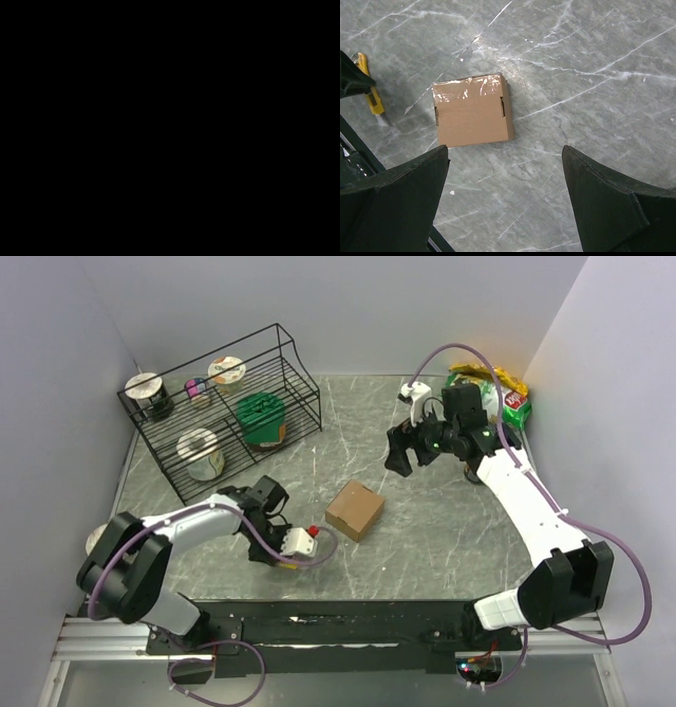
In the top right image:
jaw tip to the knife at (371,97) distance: 0.372 m.
